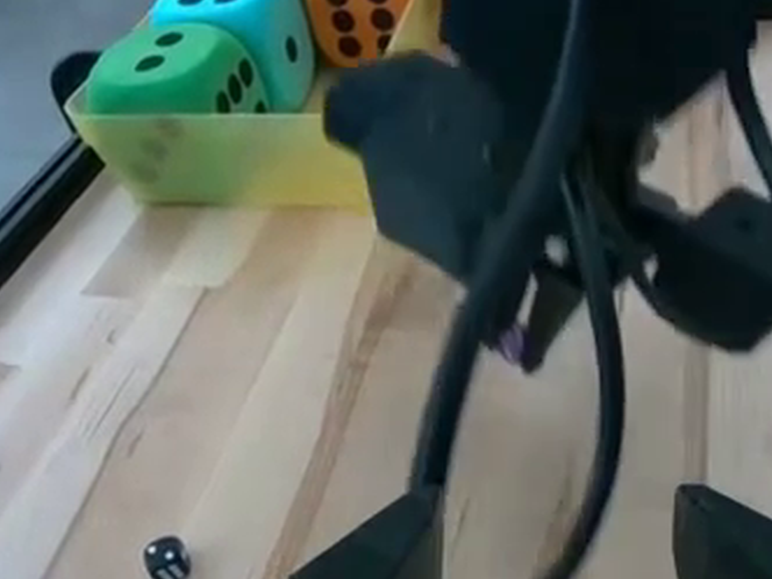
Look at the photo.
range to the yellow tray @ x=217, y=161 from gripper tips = 0.404 meters.
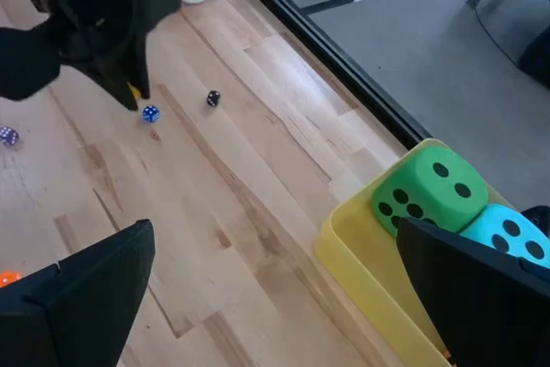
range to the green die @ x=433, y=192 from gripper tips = 0.253 meters.
